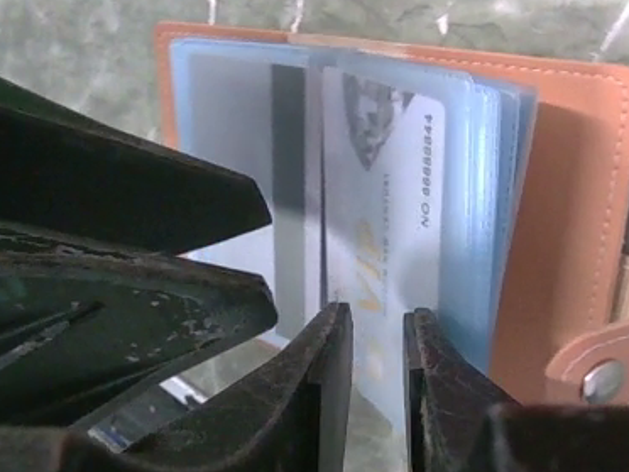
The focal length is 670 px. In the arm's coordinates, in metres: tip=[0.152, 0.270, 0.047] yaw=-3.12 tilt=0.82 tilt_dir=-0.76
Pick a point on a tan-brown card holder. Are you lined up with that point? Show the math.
Tan-brown card holder: pixel (562, 318)
Where the gripper would land, going straight down: (412, 299)
Error right in the image ≈ 0.028 m
Error up in the image ≈ -0.006 m
Image right, in the arm's axes = (cos(yaw), sin(yaw)) = (cos(-3.12), sin(-3.12)) = (-1.000, -0.022)
Image up, in the arm's axes = (-sin(yaw), cos(yaw)) = (0.022, -1.000)
Move = error right × image right + error up × image up = 0.028 × (-1.000, -0.022) + (-0.006) × (0.022, -1.000) = (-0.028, 0.005) m
New position = tip + move = (0.152, 0.270) + (-0.028, 0.005) = (0.124, 0.275) m
Length of the move = √((-0.028)² + 0.005²) = 0.028 m
Lined up (within 0.02 m)? 0.028 ≥ 0.02, so no
